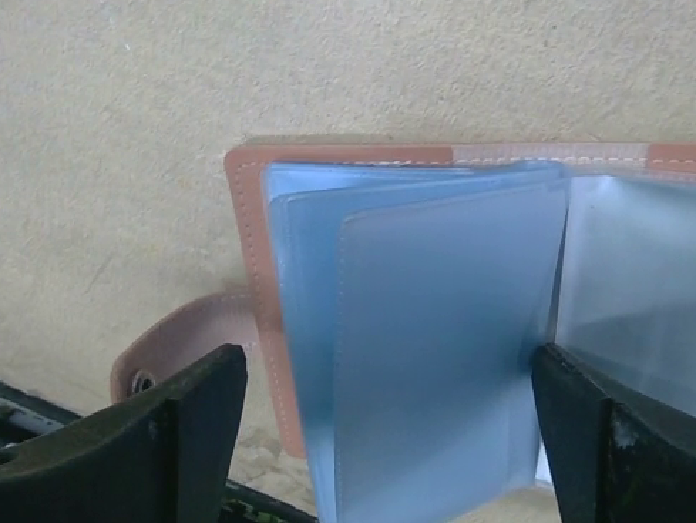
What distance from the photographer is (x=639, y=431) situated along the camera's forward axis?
8.3 cm

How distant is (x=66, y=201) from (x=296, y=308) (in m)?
0.088

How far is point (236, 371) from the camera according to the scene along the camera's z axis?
14.4cm

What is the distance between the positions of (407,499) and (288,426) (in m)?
0.054

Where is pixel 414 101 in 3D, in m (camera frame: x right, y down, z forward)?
(0.016, -0.037, 0.132)

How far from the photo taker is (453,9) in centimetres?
12.1

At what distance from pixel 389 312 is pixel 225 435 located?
0.049 metres

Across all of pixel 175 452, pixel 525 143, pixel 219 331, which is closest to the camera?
pixel 175 452

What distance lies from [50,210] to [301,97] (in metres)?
0.092

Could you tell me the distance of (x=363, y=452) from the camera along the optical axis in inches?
5.23

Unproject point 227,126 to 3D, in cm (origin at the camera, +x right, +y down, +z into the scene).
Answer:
(-3.1, -3.5, 14.9)

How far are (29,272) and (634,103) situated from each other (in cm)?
18.7

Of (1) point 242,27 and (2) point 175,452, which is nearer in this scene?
(2) point 175,452

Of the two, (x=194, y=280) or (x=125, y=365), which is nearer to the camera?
(x=125, y=365)

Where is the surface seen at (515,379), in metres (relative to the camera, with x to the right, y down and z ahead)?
(0.044, 0.031, 0.143)

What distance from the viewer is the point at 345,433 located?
0.129m

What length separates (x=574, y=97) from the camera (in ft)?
0.395

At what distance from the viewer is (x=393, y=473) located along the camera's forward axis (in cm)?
13.9

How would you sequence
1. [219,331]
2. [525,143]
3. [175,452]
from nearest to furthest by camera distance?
[175,452] → [525,143] → [219,331]

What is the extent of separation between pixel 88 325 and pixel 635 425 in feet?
0.569

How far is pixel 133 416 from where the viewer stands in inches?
3.76

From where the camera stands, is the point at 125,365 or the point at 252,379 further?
the point at 252,379

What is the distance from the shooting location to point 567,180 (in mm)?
127
